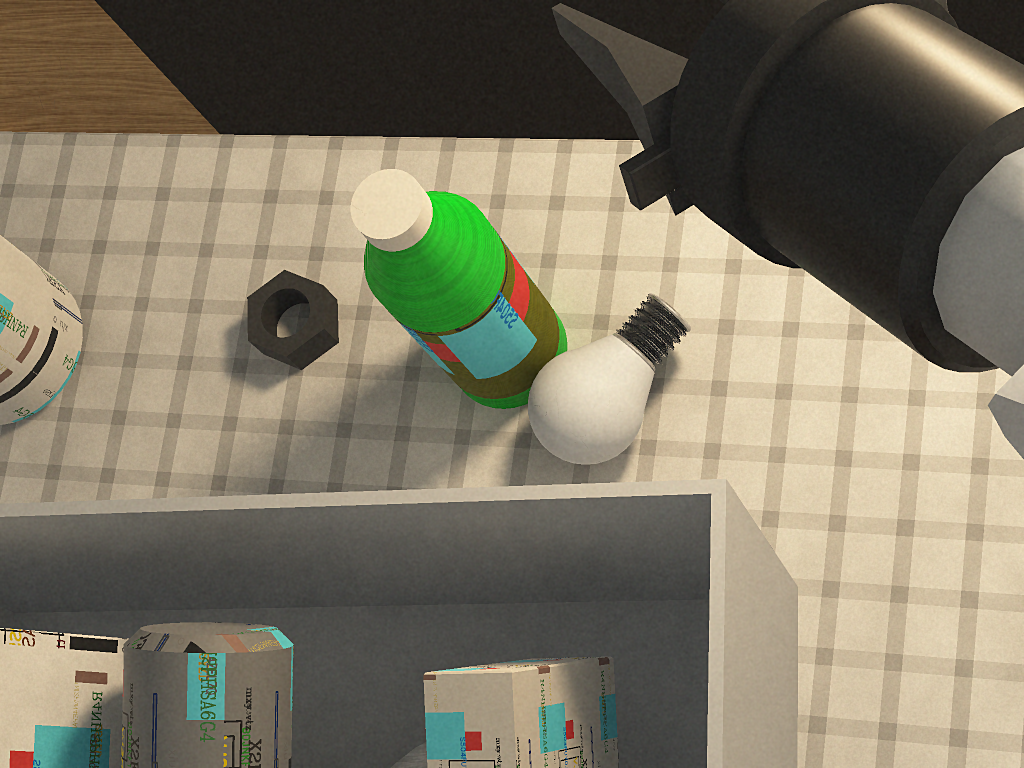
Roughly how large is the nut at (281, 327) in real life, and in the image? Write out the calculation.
True size ~ 4.3 cm
Opposite edges: (256, 347), (329, 292)
Apparent size = sqrt((329 - 256)**2 + (347 - 292)**2) = 91 px
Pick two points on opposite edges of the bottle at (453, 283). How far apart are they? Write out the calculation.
True size ~ 5.5 cm
Opposite edges: (405, 328), (502, 240)
Apparent size = sqrt((502 - 405)**2 + (328 - 240)**2) = 131 px
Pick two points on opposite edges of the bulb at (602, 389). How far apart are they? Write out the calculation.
True size ~ 8.3 cm
Opposite edges: (545, 447), (678, 314)
Apparent size = sqrt((678 - 545)**2 + (447 - 314)**2) = 188 px
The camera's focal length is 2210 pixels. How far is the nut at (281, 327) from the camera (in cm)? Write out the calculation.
Distance from the camera = focal length * true size / apparent size = 2210 * 4.3 / 91 = 104.4 cm
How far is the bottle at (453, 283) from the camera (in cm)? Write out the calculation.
Distance from the camera = focal length * true size / apparent size = 2210 * 5.5 / 131 = 92.8 cm
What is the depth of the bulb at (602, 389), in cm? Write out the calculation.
Distance from the camera = focal length * true size / apparent size = 2210 * 8.3 / 188 = 97.6 cm
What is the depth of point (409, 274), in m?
0.89
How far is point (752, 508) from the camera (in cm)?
97.4
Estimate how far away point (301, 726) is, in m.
1.00
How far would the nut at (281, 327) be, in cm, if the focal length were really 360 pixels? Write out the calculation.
Distance from the camera = focal length * true size / apparent size = 360 * 4.3 / 91 = 17.0 cm
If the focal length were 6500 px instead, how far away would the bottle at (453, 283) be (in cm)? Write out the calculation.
Distance from the camera = focal length * true size / apparent size = 6500 * 5.5 / 131 = 272.9 cm
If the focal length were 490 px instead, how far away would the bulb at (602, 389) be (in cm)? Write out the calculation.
Distance from the camera = focal length * true size / apparent size = 490 * 8.3 / 188 = 21.6 cm
